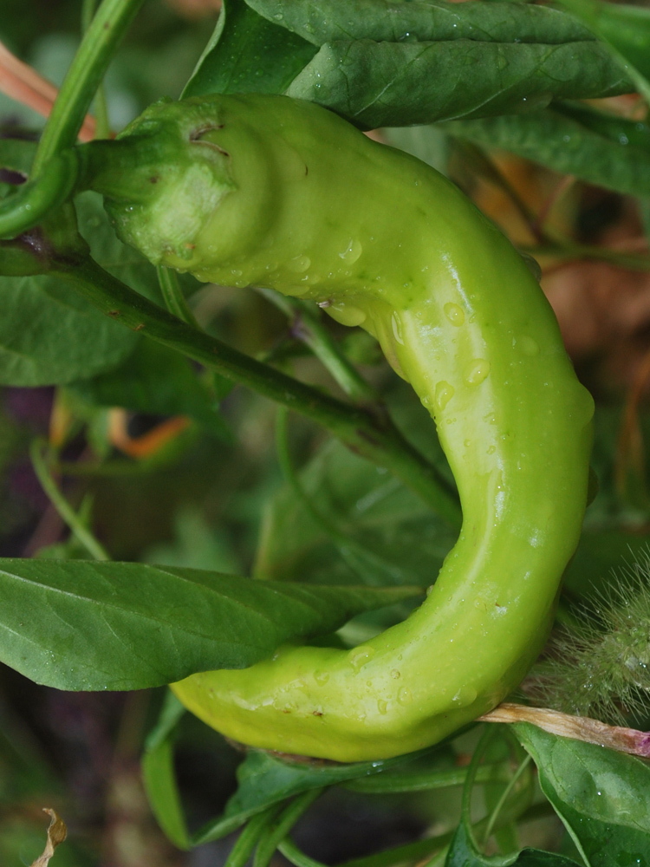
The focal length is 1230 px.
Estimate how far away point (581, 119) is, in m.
0.297
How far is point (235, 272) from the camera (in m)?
0.214
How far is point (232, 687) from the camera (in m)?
0.243
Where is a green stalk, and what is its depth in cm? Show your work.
Location: (267, 382)
Edges: (55, 264), (458, 504)
Size in the image = √((458 - 55)² + (504 - 264)²) = 469 px
Physical size ≈ 9.6 cm
Distance from the camera = focal length · physical size / size in the image = 1230 · 9.6 / 469 = 25.2 cm
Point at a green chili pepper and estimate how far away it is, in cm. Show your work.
Location: (432, 339)
Edges: (287, 100), (479, 713)
Size in the image = √((479 - 287)² + (713 - 100)²) = 642 px
Physical size ≈ 11.5 cm
Distance from the camera = focal length · physical size / size in the image = 1230 · 11.5 / 642 = 22.0 cm
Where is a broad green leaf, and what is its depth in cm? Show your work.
Location: (452, 80)
Edges: (289, 88), (624, 74)
Size in the image = √((624 - 289)² + (88 - 74)²) = 335 px
Physical size ≈ 6.3 cm
Distance from the camera = focal length · physical size / size in the image = 1230 · 6.3 / 335 = 23.1 cm
